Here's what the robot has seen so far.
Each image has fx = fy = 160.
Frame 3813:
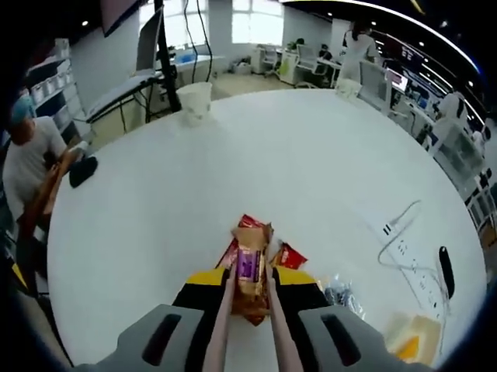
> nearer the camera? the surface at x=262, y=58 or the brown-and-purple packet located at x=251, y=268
The brown-and-purple packet located at x=251, y=268 is closer.
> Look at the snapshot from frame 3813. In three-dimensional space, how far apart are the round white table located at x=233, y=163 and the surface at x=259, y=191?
6.3 centimeters
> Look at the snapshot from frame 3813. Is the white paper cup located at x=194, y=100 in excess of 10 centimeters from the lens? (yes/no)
yes
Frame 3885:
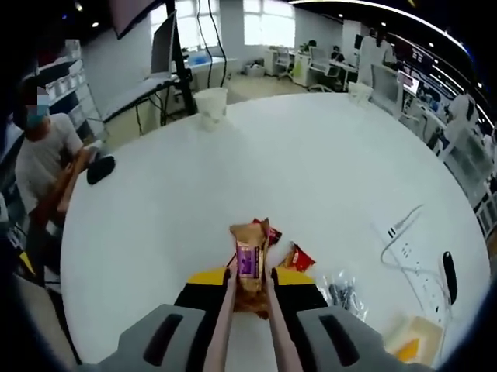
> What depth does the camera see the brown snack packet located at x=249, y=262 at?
About 12.3 centimeters.
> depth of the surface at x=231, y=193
Around 23.3 centimeters.
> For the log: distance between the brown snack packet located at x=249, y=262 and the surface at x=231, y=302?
Roughly 5.4 centimeters in a straight line.
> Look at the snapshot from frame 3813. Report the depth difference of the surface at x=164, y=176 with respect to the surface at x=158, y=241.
Looks like 6.3 centimeters.
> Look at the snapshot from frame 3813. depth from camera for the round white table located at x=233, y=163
Roughly 24.6 centimeters from the viewpoint.
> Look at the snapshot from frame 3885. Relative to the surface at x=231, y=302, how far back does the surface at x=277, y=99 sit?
The surface at x=277, y=99 sits 38.6 centimeters further back.
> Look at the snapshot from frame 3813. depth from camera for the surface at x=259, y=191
It's 21.6 centimeters away.
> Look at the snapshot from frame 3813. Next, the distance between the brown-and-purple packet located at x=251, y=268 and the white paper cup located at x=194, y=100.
roughly 30.0 centimeters
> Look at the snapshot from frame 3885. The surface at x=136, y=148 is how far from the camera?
Looks like 33.2 centimeters.
